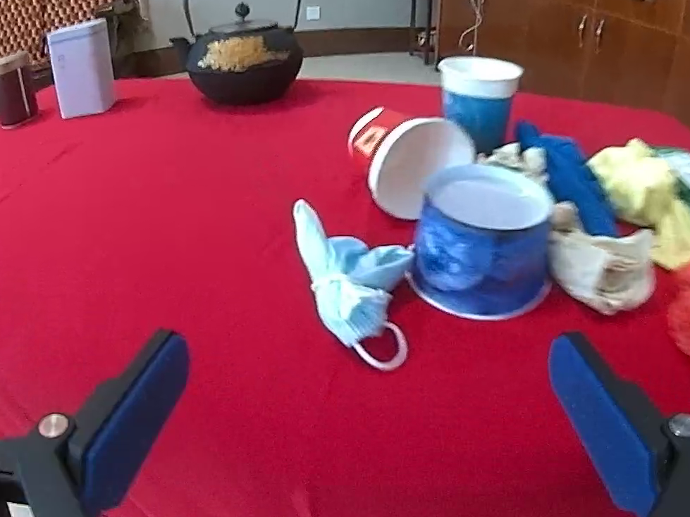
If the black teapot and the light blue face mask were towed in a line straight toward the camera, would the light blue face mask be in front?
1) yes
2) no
1

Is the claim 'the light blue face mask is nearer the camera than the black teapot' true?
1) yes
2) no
1

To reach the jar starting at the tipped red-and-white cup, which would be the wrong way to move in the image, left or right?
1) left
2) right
2

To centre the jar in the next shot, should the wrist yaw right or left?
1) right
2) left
2

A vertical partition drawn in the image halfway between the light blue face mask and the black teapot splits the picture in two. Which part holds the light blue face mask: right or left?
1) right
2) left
1

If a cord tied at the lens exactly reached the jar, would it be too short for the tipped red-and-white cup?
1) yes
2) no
2

